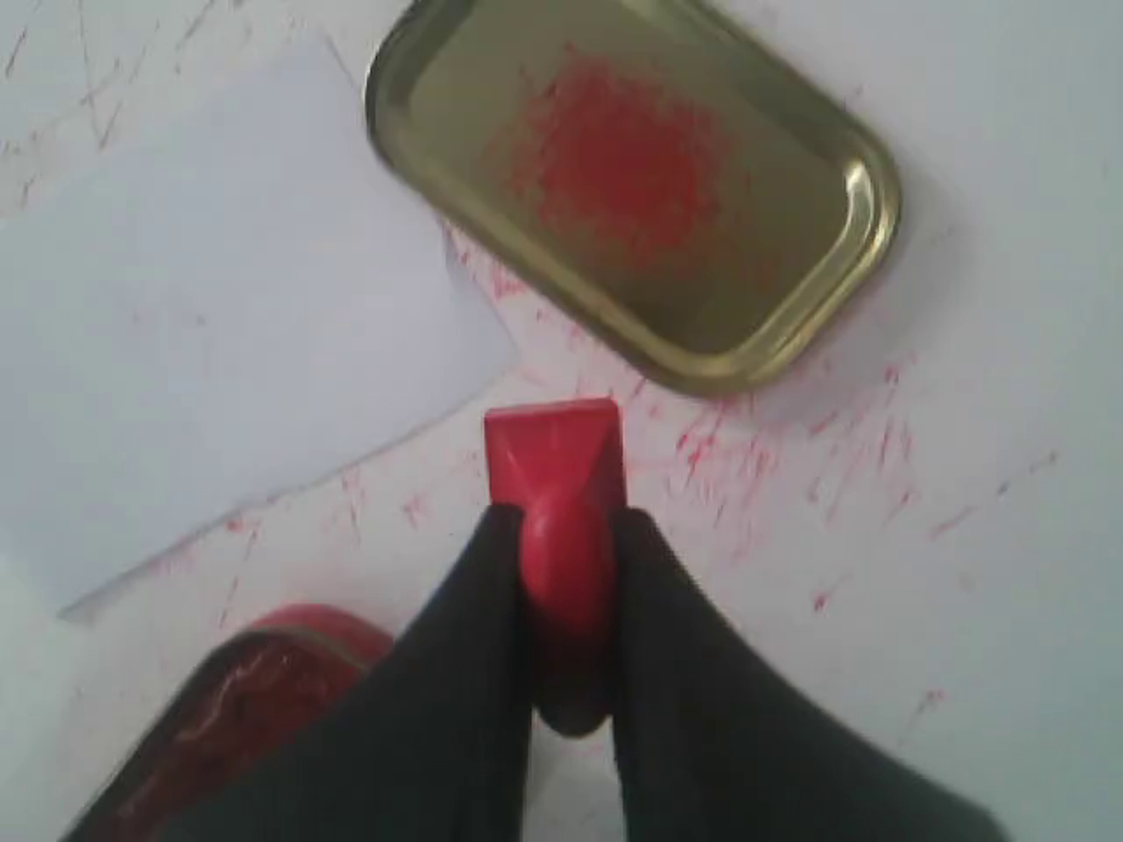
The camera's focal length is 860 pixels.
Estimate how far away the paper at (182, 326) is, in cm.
23.1
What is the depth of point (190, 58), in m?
0.23
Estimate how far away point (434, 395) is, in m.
0.23
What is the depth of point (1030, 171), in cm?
22.4
